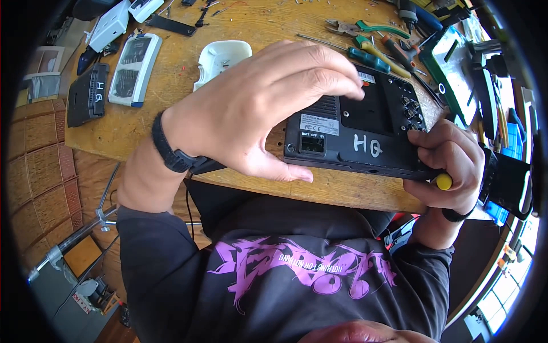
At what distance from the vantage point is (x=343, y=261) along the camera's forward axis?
0.27 m

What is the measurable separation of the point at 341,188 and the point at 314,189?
0.139ft

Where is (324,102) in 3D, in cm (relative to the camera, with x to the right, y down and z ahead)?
(4.9, -7.2, 16.3)

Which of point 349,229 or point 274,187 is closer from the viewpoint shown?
point 274,187

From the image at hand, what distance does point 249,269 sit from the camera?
24.7 cm

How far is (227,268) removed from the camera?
0.24 meters

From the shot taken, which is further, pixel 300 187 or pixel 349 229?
pixel 349 229

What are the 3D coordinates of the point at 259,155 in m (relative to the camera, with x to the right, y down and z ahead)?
(-0.015, -0.017, 0.163)

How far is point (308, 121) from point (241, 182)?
0.500 feet

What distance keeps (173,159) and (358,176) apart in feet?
0.84

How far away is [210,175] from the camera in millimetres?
268

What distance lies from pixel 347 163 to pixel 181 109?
0.17 metres

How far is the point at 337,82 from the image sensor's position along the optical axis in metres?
0.11

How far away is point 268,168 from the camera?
169 mm

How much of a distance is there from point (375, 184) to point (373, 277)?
6.33 inches

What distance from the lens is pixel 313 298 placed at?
19.5cm

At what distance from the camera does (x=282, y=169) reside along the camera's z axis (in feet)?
0.56

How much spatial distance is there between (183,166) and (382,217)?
498mm

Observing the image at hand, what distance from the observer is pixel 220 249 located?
27.3cm

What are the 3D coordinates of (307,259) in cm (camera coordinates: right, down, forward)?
(5.3, 14.4, 26.7)
